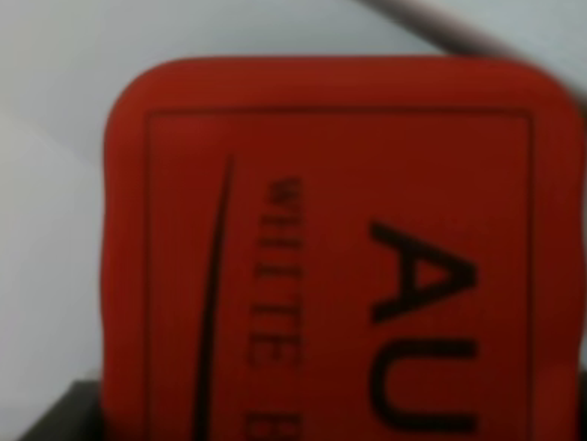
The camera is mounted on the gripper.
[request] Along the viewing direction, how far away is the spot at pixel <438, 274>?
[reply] About 10.3 cm.
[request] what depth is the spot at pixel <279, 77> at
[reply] Approximately 10.3 cm.
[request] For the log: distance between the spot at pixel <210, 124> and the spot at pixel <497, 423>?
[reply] Estimated: 4.6 cm.
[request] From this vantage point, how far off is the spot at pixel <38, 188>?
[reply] Its depth is about 12.2 cm.
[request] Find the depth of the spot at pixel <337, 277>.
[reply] Roughly 10.3 cm.
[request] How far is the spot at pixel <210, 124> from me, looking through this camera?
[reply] Close to 10.3 cm.
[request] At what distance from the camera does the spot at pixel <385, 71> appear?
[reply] 10.3 cm, roughly.
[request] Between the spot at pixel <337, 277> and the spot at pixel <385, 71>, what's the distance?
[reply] Just about 2.4 cm.
